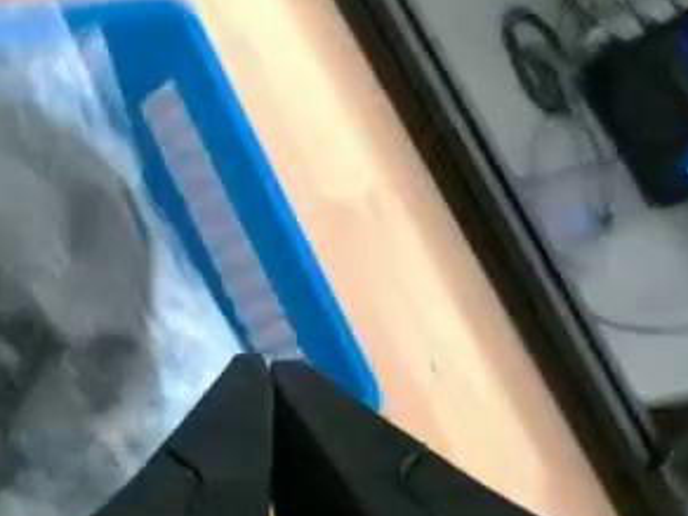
1. How far away does the surface at (439, 170) sit from the point where this was shot in meters? Number only.
0.313
2. how far apart the surface at (335, 208) and the surface at (439, 170)
Use meters. Number only.
0.063
3. Of the two, the surface at (503, 36) and the surface at (43, 81), which is closest to the camera?
surface at (43, 81)
4. Give the depth of the surface at (335, 208) relative to the camera. Use meters. Number only.
0.266
5. Give an estimate of the distance between the surface at (43, 81) and the surface at (114, 331). Use meters. Number only.
0.052
6. what is distance of the surface at (686, 67) to the camera
Use meters. Number only.
2.285
7. What's the depth to the surface at (656, 149) in meters? Number only.
2.387
8. Please tell me the depth of the surface at (114, 331) as seen from the camera. Use meters. Number only.
0.130
